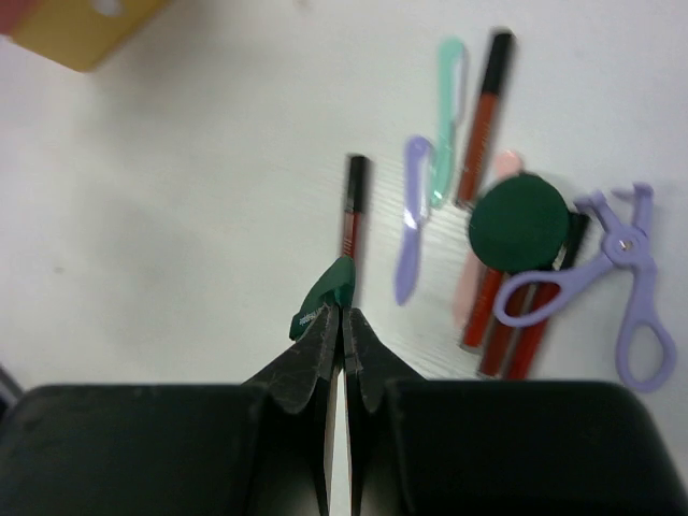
> Depth ordering question: pixel <414, 212> in front of pixel <37, 216> relative to the camera?
Yes.
> Depth ordering question: pixel <631, 341> in front of pixel <276, 419> relative to the camera?
No.
> Depth ordering question: pixel <171, 371> in front of pixel <374, 268> relative to the camera?
No.
> What's the camera's distance to pixel <649, 376>?
Approx. 202 mm.
